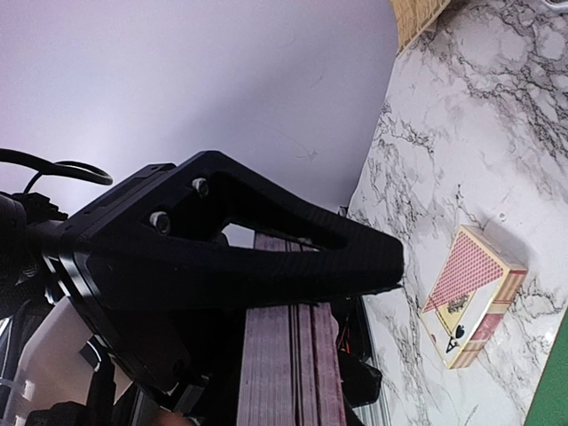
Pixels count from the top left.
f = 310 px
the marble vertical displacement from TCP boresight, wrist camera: Up 0.040 meters
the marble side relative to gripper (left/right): Right
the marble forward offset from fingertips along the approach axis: 0.164 meters
